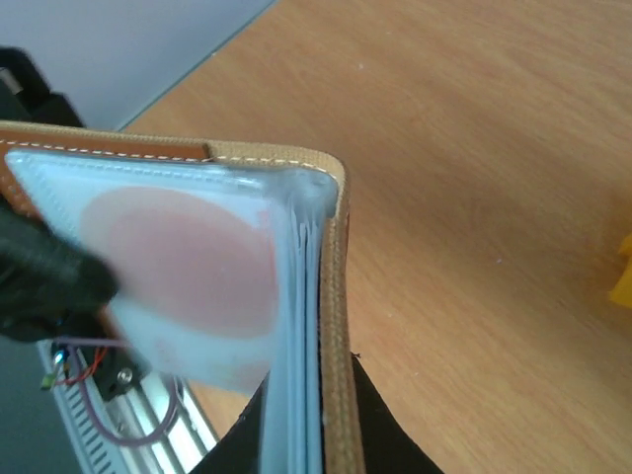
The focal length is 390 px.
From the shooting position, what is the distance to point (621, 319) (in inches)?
12.56

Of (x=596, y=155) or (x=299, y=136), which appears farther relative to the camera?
(x=299, y=136)

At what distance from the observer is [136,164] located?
78 millimetres

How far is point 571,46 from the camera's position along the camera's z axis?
42.6cm

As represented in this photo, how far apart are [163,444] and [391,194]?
13.49 inches

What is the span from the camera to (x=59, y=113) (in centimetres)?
15.8

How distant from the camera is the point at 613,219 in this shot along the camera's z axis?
349mm

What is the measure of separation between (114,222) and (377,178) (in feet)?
1.185

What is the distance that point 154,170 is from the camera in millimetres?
78

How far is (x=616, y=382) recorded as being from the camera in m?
0.305

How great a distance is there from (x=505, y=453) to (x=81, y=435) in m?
0.407

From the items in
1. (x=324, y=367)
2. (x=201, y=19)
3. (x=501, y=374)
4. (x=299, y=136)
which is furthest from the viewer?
(x=201, y=19)

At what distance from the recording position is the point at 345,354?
0.213 feet

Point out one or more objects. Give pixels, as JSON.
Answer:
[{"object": "spotted card", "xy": [187, 267]}]

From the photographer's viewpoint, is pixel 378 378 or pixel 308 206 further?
pixel 378 378

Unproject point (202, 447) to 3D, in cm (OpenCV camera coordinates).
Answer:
(-10.6, 20.5, 36.9)

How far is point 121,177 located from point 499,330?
1.128 ft

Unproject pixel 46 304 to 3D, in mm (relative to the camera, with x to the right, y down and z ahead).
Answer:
(-79, 21, 114)
